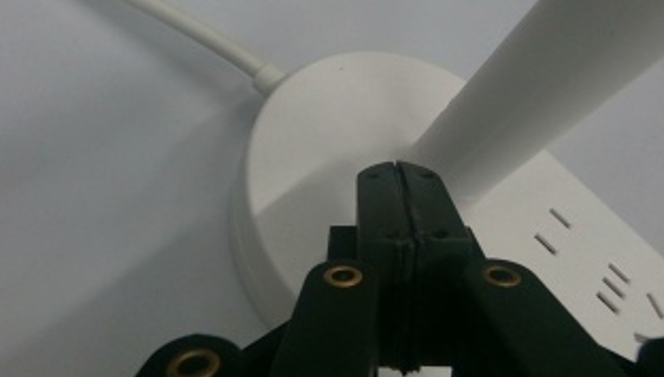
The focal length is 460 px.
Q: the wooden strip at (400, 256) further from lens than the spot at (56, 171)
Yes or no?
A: I don't see a wooden strip.
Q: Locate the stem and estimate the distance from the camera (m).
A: (582, 54), 0.074 m
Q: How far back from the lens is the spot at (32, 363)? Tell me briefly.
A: Depth: 0.108 m.
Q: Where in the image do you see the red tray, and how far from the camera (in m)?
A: There isn't a red tray in this view.
